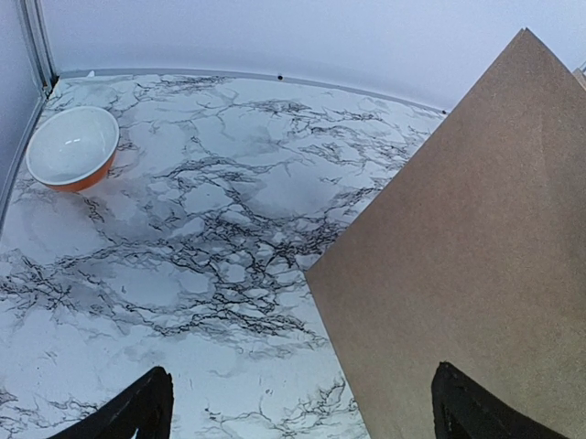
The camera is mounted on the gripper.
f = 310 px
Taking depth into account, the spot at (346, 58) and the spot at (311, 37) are 8 cm apart.
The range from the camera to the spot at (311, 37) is 47 cm.
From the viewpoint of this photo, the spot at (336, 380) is 30 cm away.
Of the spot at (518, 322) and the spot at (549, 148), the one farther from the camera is the spot at (518, 322).
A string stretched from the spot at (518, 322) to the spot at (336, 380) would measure 23 cm.
